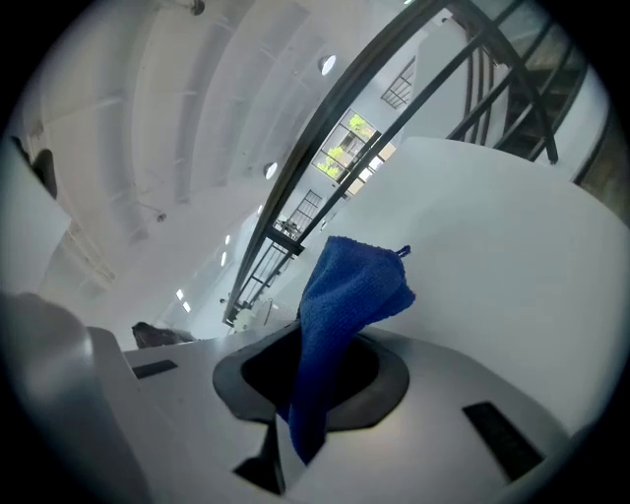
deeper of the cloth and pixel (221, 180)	pixel (221, 180)
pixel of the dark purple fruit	no dark purple fruit in view
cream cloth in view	false
